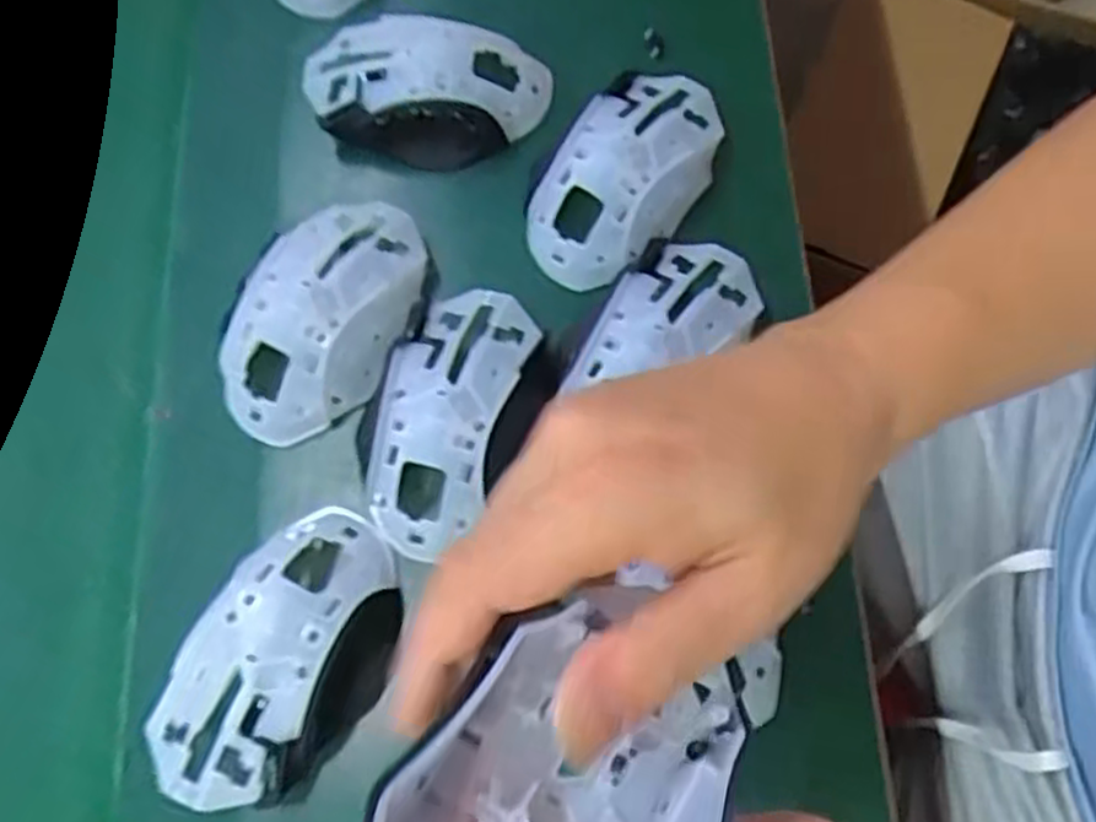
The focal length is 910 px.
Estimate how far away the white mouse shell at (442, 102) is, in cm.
45.0
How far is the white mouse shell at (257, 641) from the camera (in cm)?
36.1
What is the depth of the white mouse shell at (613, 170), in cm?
43.4
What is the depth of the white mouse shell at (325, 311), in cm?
41.4
